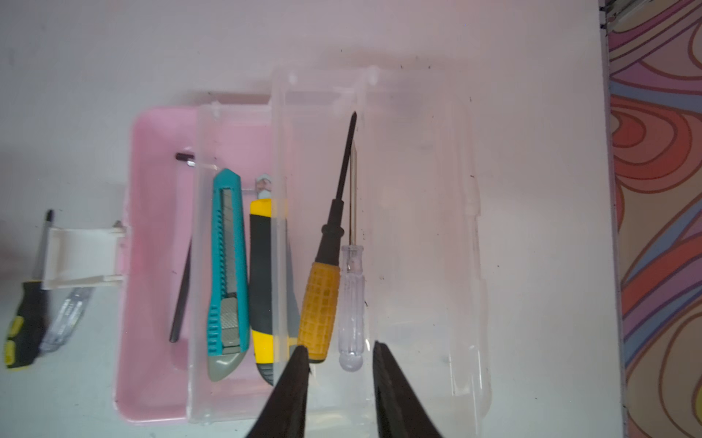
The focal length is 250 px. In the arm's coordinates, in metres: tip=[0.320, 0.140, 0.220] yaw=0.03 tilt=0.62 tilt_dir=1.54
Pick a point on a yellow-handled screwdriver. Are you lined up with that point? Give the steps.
Yellow-handled screwdriver: pixel (320, 298)
Going straight down, the gripper lands at: (330, 320)
Error right in the picture ≈ -0.007 m
Error up in the picture ≈ 0.013 m
Picture right, in the arm's axes = (cos(yaw), sin(yaw)) = (cos(0.03), sin(0.03)) = (1.000, 0.030)
Picture up, in the arm's axes = (-sin(yaw), cos(yaw)) = (-0.030, 1.000)
Move = error right · picture right + error up · picture up = -0.007 · (1.000, 0.030) + 0.013 · (-0.030, 1.000) = (-0.007, 0.013) m
Goal = tip + move = (0.320, 0.140) + (-0.007, 0.013) = (0.313, 0.153) m
Distance to move = √((-0.007)² + 0.013²) = 0.015 m
Lined up (within 0.02 m)? 0.015 < 0.02, so yes
